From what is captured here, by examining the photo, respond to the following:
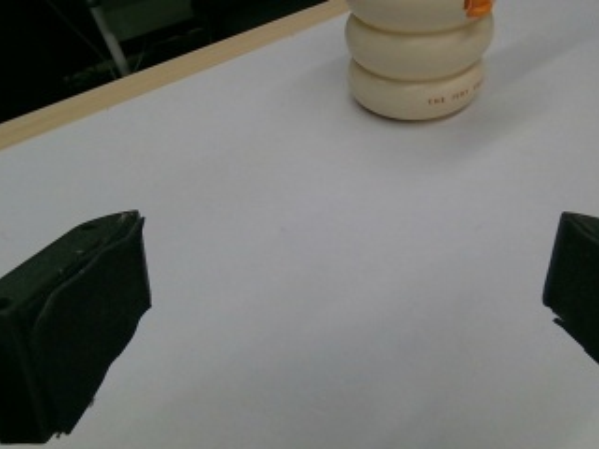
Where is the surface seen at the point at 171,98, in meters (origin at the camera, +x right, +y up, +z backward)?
(-0.113, 0.112, -0.366)

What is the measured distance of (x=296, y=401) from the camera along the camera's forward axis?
17.3 centimetres

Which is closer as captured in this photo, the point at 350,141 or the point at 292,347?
the point at 292,347

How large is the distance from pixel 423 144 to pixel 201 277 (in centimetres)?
17.3

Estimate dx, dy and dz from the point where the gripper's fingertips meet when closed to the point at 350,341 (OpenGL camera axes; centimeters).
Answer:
(0.9, -5.3, -7.8)

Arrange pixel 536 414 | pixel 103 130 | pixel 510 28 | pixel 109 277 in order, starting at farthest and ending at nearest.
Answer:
1. pixel 510 28
2. pixel 103 130
3. pixel 536 414
4. pixel 109 277

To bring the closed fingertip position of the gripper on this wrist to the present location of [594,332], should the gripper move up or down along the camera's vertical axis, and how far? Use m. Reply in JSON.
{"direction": "down", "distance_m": 0.019}

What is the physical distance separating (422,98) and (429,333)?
0.548 ft

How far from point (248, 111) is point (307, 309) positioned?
19.4 centimetres

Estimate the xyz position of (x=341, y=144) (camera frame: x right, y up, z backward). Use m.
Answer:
(0.031, 0.057, -0.291)

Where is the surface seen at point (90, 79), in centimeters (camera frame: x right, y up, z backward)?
(-87.8, 61.2, -174.7)

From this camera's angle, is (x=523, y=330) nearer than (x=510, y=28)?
Yes

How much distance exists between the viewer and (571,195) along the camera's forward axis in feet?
0.760

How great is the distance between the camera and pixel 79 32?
152.2cm

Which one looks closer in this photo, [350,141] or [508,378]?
[508,378]

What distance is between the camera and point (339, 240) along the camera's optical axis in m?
0.231

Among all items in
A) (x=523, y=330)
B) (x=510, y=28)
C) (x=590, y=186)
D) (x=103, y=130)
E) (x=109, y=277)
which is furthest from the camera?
(x=510, y=28)

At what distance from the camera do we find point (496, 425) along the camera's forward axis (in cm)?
15.6

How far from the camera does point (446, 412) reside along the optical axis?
0.162m

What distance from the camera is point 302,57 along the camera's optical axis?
0.391 metres

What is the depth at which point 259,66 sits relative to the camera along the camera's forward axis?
0.388 m

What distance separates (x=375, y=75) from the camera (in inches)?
11.26

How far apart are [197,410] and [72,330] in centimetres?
12.4

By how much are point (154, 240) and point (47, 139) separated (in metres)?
0.171

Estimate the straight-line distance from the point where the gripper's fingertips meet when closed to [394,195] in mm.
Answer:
147

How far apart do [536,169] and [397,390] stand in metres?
0.171

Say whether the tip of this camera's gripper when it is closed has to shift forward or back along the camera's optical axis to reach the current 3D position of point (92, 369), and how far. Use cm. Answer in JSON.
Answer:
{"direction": "back", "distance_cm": 3.7}
